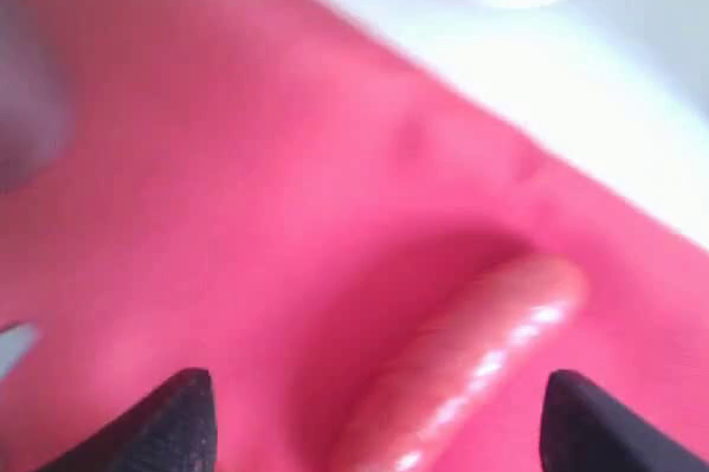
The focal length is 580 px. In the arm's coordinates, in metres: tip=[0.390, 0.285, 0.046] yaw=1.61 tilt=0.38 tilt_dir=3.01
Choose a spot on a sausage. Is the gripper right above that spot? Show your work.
Sausage: pixel (457, 372)
Going straight down, the gripper lands at: (363, 359)
Offset right in the image ≈ 0.025 m
Offset up in the image ≈ 0.001 m
Image right, in the arm's axes = (cos(yaw), sin(yaw)) = (cos(1.61), sin(1.61)) = (-0.039, 0.999)
Image up, in the arm's axes = (-sin(yaw), cos(yaw)) = (-0.999, -0.039)
Move = offset right · image right + offset up · image up = 0.025 · (-0.039, 0.999) + 0.001 · (-0.999, -0.039) = (-0.002, 0.025) m
Target = tip + move = (0.390, 0.285) + (-0.002, 0.025) = (0.388, 0.310) m
Distance to move = √((-0.002)² + 0.025²) = 0.025 m
Lined up (within 0.02 m)? 0.025 ≥ 0.02, so no
